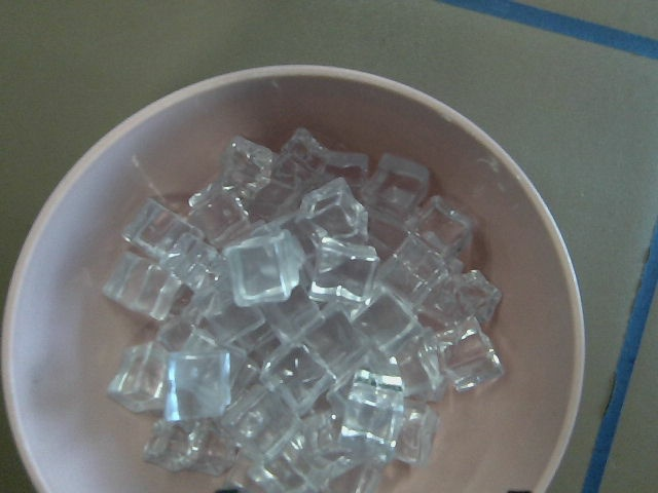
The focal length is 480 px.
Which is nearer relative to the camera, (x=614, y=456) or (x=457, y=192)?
(x=457, y=192)

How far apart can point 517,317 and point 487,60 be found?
0.470 feet

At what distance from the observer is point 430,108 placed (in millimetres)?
160

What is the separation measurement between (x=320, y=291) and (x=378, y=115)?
0.074m

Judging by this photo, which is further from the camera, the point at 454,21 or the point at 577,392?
the point at 454,21

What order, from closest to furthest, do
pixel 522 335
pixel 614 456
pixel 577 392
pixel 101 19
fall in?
pixel 577 392
pixel 522 335
pixel 101 19
pixel 614 456

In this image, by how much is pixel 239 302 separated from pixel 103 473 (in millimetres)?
95

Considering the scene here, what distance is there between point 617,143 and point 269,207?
196mm

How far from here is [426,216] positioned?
0.206 metres

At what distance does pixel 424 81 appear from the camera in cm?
25.6

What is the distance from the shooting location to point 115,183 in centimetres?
17.6

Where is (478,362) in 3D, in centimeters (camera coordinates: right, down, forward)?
(6.5, 5.1, 20.8)

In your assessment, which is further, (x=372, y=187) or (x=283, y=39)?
(x=283, y=39)

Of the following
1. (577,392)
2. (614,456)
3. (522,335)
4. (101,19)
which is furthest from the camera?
(614,456)

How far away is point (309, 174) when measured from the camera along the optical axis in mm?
209

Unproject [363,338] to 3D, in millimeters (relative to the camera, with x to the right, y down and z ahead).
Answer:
(14, 39, 200)

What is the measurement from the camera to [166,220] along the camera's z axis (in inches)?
7.94

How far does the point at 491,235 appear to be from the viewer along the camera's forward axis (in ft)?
0.647

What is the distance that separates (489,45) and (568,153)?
0.073 meters

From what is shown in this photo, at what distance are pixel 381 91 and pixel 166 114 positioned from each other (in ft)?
0.241

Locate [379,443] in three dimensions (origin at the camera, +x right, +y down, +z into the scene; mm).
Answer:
(21, 85, 204)

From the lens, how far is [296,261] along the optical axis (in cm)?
19.1

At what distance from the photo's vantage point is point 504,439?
0.640 feet
